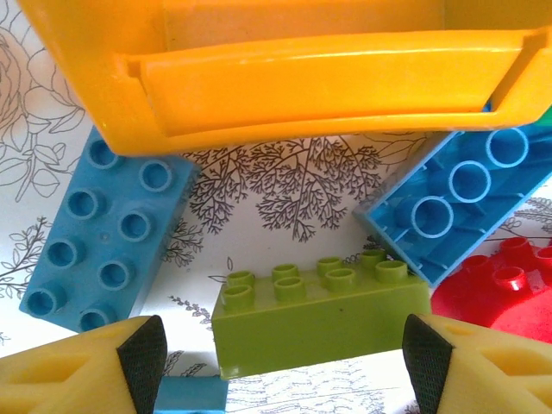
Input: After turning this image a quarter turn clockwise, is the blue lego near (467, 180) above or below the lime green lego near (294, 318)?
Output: below
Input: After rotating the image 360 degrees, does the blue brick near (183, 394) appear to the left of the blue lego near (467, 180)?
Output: yes
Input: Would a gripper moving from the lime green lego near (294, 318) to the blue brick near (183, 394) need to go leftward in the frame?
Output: yes
